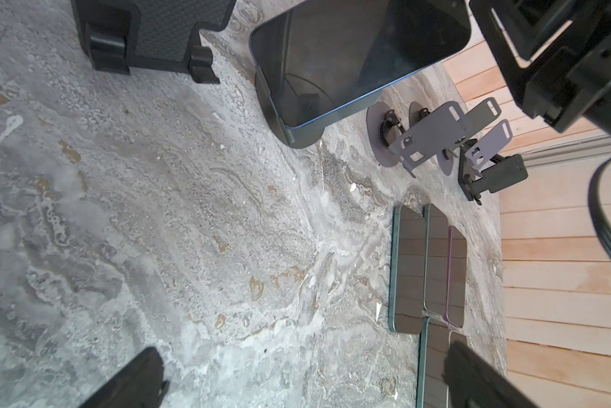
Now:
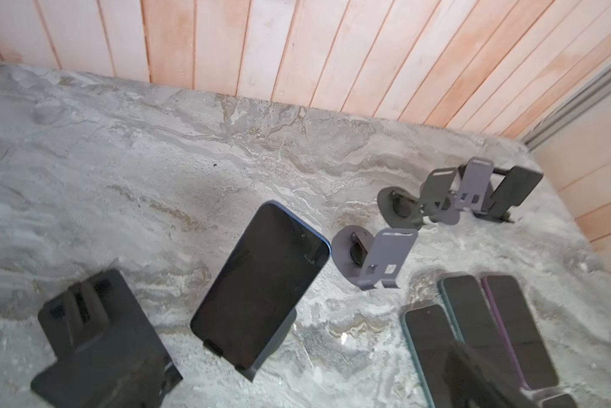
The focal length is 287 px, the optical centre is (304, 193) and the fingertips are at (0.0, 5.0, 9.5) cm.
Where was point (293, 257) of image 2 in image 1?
[426, 23]
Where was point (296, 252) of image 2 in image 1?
[434, 18]
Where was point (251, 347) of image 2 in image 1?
[303, 110]
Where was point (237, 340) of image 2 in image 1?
[303, 82]
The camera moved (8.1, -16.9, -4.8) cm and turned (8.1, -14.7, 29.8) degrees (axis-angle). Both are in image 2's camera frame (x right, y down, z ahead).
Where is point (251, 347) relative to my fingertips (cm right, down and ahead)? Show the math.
Match in image 1: (303, 110)
Lens distortion: small
With the camera's turn undone = (303, 110) rotated by (-8.1, 14.7, -29.8) degrees = (343, 143)
Parallax in y = 143 - 347 = -204 px
Pixels from centre = 143 - 193 = -50 px
Depth = (focal length × move down - pixels from centre × move ahead) / parallax = (287 × (-16.9) - (-50) × (-4.8)) / (-204) = (-4850.3 - 240) / (-204) = -5090.3 / (-204) = 25.0 cm
Right of the camera ≈ -4.5 cm
Down from the camera ≈ 12.5 cm
From the fingertips = (right, down, depth) - fingertips = (-4.5, 12.5, 25.0) - (0.0, 5.0, 9.5) = (-4.5, 7.5, 15.5) cm
Between the fingers? no
